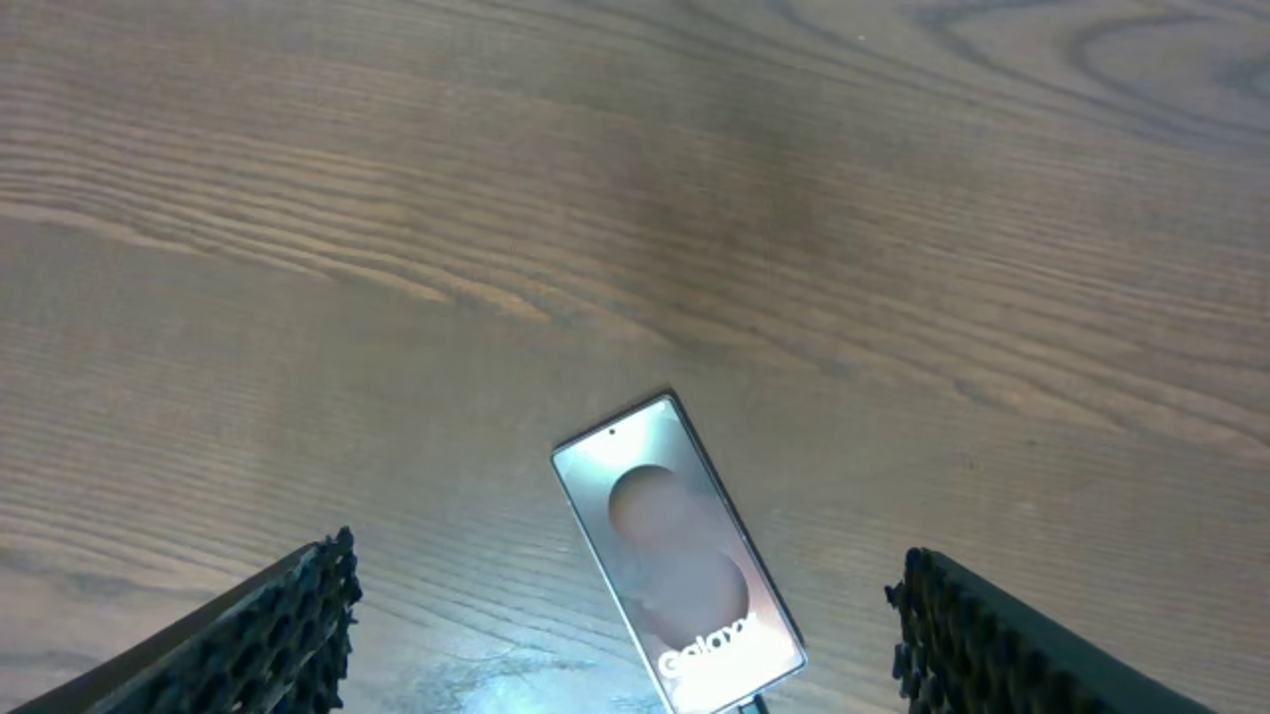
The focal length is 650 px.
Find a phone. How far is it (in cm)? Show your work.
Pixel: (711, 627)
Opposite edges: (611, 592), (743, 527)
Apparent span = √((743 − 611)² + (592 − 527)²) = 147 px
Physical span ≈ 8.0 cm
Distance = focal length × physical span ÷ apparent span = 650 × 8.0 ÷ 147 = 35.4 cm
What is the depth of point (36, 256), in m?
0.390
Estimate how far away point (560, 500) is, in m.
0.365
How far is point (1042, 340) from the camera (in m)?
0.384
